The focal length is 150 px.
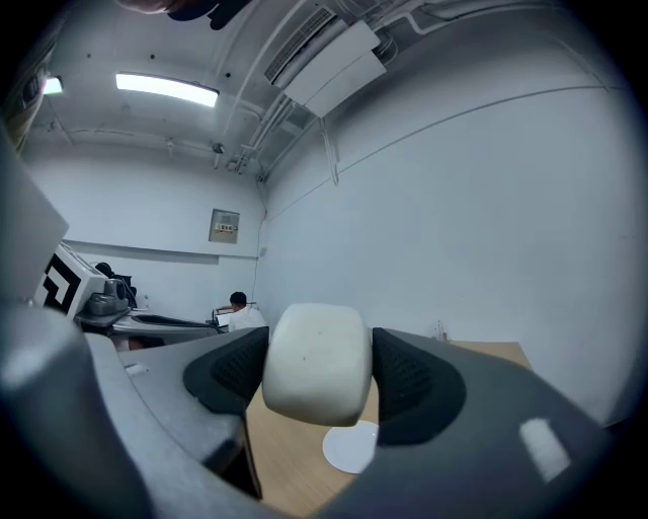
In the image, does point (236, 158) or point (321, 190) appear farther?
point (236, 158)

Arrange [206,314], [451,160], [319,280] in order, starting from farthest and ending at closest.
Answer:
[206,314]
[319,280]
[451,160]

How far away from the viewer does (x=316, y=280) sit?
4.642ft

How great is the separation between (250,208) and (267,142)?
3.529 feet

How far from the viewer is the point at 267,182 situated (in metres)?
2.522

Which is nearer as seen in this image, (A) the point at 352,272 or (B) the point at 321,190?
(A) the point at 352,272

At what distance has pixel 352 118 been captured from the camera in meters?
1.217

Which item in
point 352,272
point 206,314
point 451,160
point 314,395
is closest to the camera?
point 314,395

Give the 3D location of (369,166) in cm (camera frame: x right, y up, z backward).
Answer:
(35.0, 69.5, -105.6)

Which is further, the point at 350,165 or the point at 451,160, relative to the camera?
the point at 350,165

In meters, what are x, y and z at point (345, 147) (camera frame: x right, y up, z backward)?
(0.213, 1.052, -1.282)

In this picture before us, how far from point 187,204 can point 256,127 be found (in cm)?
145.5

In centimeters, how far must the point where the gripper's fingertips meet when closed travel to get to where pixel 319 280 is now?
128.6

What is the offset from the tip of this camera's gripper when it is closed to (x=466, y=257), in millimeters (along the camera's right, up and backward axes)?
(713, 48, -490)

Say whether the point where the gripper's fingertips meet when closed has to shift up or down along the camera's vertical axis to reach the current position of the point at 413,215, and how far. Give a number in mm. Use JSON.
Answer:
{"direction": "up", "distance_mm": 299}

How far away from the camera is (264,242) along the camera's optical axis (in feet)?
7.784

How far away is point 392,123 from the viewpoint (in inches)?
36.14

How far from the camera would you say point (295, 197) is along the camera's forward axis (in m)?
1.811

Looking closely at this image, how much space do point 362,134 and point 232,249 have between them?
2249mm

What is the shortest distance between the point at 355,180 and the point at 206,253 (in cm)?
216.1

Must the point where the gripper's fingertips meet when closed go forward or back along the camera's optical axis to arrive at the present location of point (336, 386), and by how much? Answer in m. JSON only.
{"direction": "back", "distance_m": 0.040}

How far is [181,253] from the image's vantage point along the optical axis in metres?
1.713

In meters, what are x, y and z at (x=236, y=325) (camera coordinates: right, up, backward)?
(-0.857, -0.678, -1.315)

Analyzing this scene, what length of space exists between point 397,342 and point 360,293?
1.031m

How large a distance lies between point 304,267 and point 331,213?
607mm

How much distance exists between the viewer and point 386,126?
3.146 feet

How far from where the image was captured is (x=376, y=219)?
3.280ft
